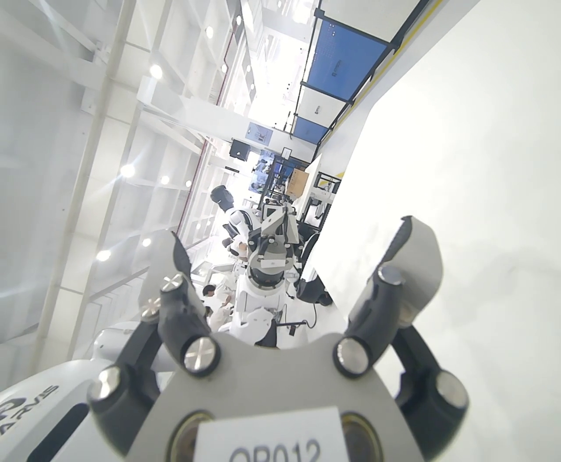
[INFO] depth of point x=284, y=58: 5.1 metres
[INFO] more remote of point x=85, y=72 and point x=150, y=93: point x=150, y=93
[INFO] dist point x=64, y=234 to point x=62, y=119: 1.7 metres
[INFO] d(point x=146, y=46, point x=284, y=58): 3.2 metres
